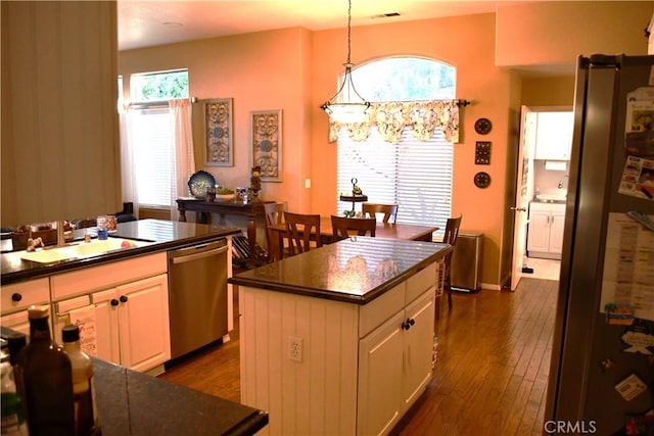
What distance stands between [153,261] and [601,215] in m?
2.57

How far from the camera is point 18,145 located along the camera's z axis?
32.7 inches

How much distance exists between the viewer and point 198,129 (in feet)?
24.0

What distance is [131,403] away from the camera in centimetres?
129

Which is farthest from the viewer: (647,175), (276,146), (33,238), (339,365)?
(276,146)

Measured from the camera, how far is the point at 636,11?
457 cm

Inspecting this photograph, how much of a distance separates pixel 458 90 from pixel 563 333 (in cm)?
435

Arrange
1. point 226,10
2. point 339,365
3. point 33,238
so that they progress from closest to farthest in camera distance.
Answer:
point 339,365 → point 33,238 → point 226,10

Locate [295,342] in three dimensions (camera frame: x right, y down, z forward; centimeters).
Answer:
(-14, 57, 230)

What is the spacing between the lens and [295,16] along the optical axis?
5.89 meters

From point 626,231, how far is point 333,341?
1.22 meters

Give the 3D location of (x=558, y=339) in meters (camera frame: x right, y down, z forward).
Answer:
(0.89, 0.47, 1.94)

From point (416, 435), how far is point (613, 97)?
6.44 feet

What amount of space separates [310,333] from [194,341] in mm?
1678

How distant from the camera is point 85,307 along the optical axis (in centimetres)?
280

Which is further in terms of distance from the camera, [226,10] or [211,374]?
[226,10]

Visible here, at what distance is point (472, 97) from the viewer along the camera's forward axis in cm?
571

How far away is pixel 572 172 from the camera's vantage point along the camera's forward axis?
1.87 metres

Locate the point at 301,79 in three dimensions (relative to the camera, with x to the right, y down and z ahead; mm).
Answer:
(-318, -1763, 6406)

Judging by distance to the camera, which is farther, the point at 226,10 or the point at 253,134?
the point at 253,134

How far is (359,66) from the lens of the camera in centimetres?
639

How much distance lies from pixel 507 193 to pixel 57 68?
18.2 ft

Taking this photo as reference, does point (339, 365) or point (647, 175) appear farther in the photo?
point (339, 365)
